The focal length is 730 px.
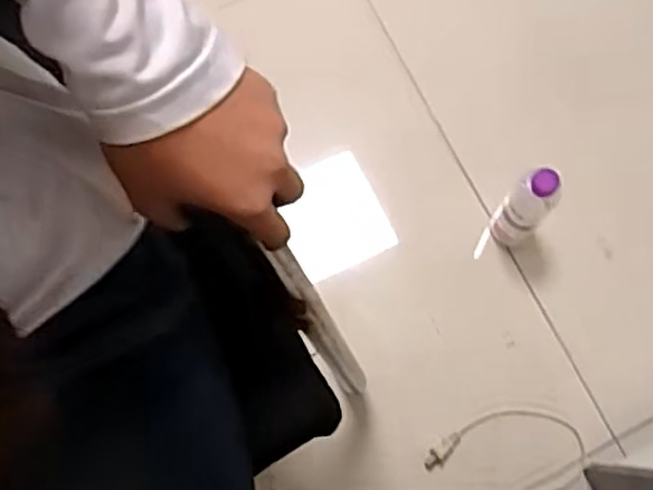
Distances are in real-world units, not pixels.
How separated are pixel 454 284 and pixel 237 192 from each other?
667 mm

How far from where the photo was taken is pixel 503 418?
90.2 centimetres

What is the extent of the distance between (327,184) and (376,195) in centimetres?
6.9

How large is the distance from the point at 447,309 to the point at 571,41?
0.59 meters

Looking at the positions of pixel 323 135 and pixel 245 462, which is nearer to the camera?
pixel 245 462

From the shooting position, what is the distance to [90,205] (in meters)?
0.40

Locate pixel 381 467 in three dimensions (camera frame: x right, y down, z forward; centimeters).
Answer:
(6.9, 27.5, 89.4)

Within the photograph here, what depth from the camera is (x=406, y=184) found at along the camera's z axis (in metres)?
1.02

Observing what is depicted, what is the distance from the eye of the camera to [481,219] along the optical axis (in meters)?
1.01

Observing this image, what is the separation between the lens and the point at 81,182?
0.40 meters

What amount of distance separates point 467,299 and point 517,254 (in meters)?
0.09

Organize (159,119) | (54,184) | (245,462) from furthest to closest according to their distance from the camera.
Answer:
(245,462)
(54,184)
(159,119)

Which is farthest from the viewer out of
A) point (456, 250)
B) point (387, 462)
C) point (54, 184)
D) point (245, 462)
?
point (456, 250)

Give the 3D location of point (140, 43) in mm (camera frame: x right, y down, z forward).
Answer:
(-76, -83, 319)

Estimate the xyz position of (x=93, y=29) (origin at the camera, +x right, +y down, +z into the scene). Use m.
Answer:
(-0.092, -0.085, 0.309)

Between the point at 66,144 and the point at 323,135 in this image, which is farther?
the point at 323,135

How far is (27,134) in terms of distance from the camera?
0.38 m

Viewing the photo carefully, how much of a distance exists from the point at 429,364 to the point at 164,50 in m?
0.70

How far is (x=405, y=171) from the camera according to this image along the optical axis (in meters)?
1.02

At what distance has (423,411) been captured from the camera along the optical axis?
36.31 inches

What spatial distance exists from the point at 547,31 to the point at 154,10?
1.04 meters

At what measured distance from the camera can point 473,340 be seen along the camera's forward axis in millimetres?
953
